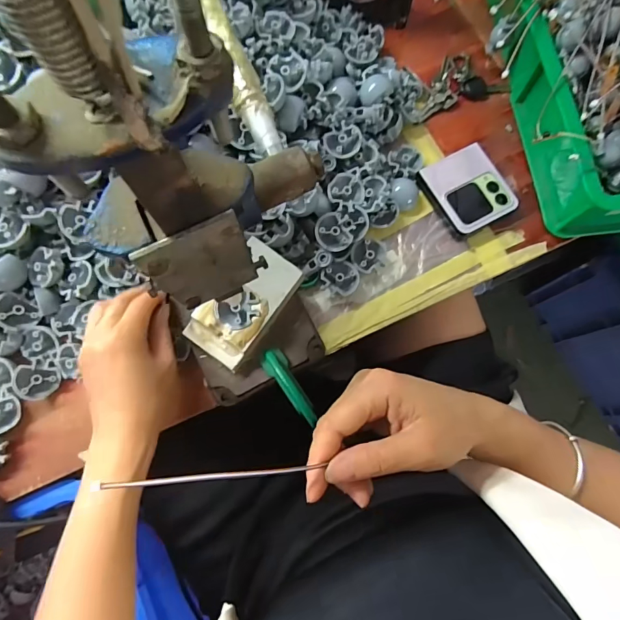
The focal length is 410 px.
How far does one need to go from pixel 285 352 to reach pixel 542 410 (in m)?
1.100

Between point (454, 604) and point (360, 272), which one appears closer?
point (454, 604)

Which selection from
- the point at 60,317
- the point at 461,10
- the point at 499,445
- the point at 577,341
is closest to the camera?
the point at 499,445

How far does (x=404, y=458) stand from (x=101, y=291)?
0.309 m

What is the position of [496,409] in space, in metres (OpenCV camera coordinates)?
(0.123, 0.066, 0.270)

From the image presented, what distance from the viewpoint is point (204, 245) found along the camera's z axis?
20.3cm

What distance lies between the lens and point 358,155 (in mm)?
419

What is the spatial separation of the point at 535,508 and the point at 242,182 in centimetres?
24.8

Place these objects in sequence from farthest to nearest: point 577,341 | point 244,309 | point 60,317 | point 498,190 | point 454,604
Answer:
1. point 577,341
2. point 498,190
3. point 60,317
4. point 244,309
5. point 454,604

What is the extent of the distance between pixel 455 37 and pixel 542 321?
2.923ft

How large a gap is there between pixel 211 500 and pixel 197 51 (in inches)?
16.47

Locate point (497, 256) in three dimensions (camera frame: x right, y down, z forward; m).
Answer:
(0.201, -0.058, 0.440)

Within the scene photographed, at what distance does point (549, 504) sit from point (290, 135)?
1.220 feet

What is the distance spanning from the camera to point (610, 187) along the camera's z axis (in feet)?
1.355

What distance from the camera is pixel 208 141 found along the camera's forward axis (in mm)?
380

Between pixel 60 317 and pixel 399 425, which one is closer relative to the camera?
pixel 399 425

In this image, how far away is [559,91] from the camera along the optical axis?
39.9cm

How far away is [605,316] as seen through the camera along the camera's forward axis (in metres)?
0.972

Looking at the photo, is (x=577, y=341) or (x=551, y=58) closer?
(x=551, y=58)

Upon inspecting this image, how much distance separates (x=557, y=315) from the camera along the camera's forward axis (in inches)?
43.80

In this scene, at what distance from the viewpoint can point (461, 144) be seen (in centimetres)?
47.8

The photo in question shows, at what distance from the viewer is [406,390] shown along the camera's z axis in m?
0.250

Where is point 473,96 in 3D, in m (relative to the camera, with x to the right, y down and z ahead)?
(0.199, -0.259, 0.496)
